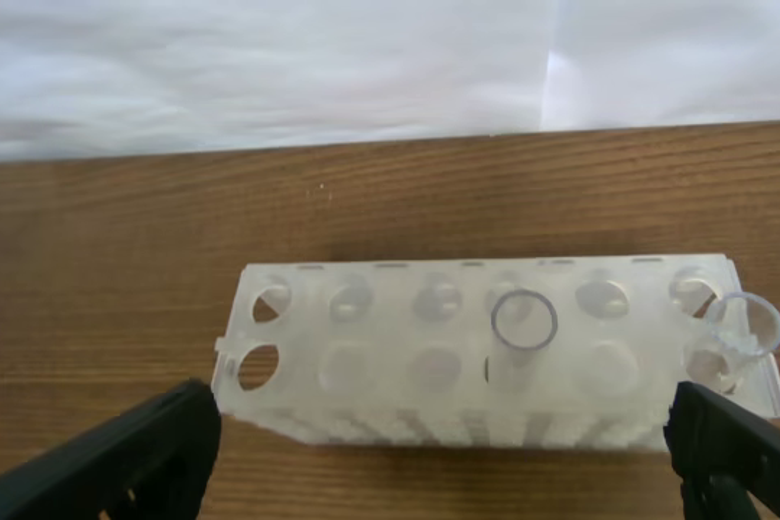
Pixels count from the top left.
How far must the end effector move forward until its tips are level with the translucent white rack located at (454,353)? Spell it out. -> Five centimetres.
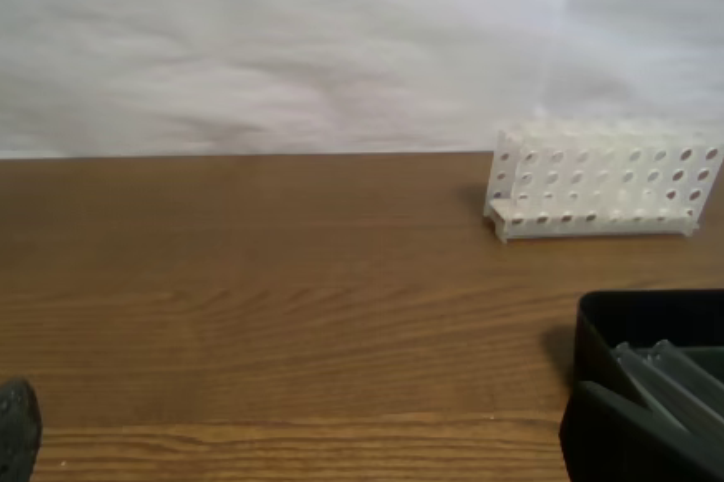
How far must the end effector move forward until its tips are level with the translucent white rack located at (585,179)? Spell it out. -> Thirty-five centimetres.
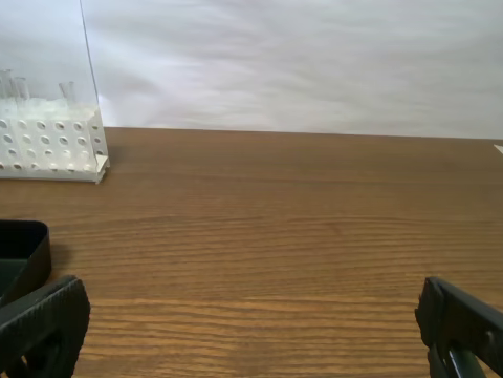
How far must the end effector move forward until its tips are level with the translucent white rack located at (15,135)? Spell it out. -> Twenty-nine centimetres.
